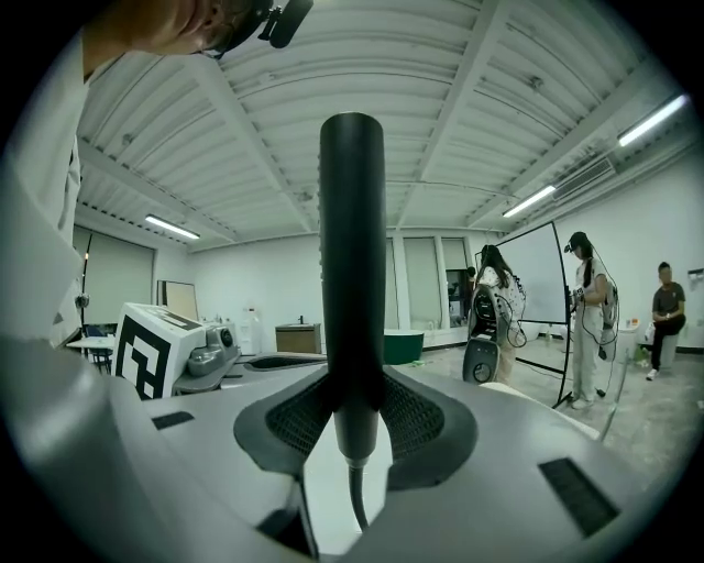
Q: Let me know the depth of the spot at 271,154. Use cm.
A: 212.8 cm
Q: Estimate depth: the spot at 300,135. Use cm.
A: 188.3 cm
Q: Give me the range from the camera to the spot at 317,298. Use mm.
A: 4438 mm
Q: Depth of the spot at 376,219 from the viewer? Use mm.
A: 71 mm
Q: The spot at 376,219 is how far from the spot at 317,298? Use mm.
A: 4507 mm
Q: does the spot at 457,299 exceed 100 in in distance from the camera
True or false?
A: true
